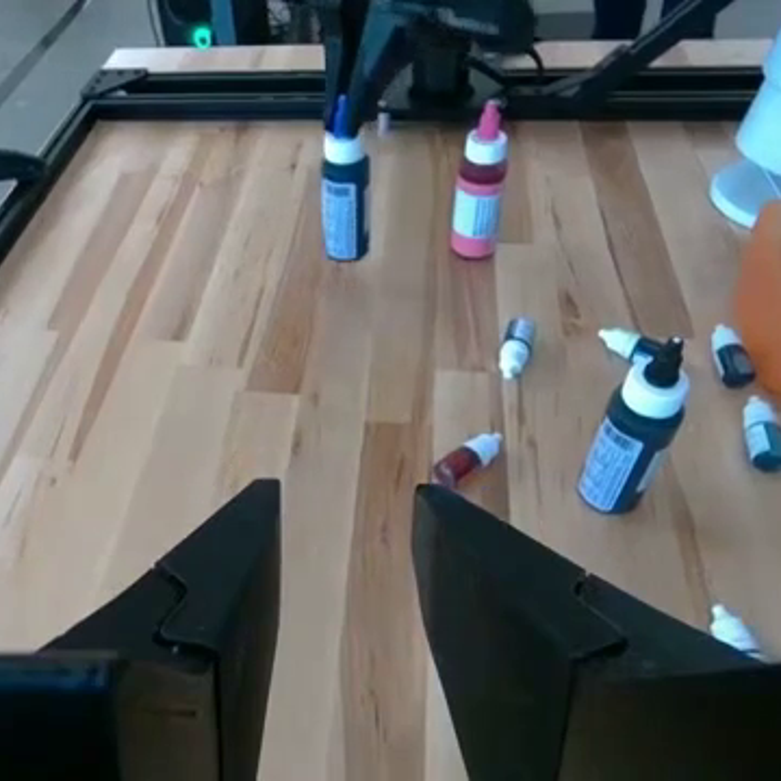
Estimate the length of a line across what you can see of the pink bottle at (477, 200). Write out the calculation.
True size: about 11.4 cm
Edges: (469, 259), (492, 100)
Apparent size = sqrt((492 - 469)^2 + (259 - 100)^2) = 161 px
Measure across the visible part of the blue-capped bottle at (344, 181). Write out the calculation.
True size: about 11.0 cm
Edges: (344, 96), (344, 259)
Apparent size = 259 - 96 = 163 px
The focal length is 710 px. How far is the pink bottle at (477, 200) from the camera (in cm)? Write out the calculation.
Depth = focal length * true size / apparent size = 710 * 11.4 / 161 = 50.3 cm
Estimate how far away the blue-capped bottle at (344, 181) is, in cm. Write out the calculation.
Depth = focal length * true size / apparent size = 710 * 11.0 / 163 = 47.9 cm
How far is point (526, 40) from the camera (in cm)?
40.2
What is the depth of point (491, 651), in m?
0.078
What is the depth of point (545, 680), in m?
0.066
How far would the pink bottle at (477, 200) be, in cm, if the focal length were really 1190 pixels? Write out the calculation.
Depth = focal length * true size / apparent size = 1190 * 11.4 / 161 = 84.3 cm
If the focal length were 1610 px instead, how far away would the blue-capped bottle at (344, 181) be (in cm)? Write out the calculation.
Depth = focal length * true size / apparent size = 1610 * 11.0 / 163 = 108.7 cm
